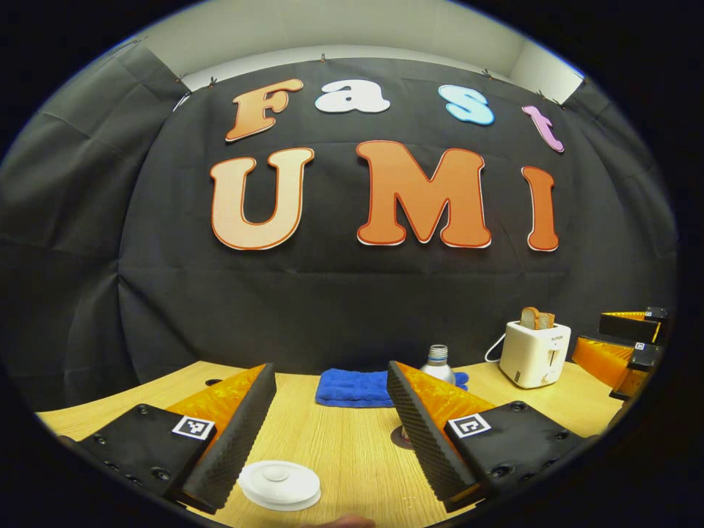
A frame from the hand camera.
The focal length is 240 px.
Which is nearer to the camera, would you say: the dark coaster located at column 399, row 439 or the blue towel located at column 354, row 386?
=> The dark coaster
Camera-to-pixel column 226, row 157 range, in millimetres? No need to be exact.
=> 572 millimetres
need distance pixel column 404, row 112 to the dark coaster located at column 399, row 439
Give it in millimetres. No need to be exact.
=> 912 millimetres
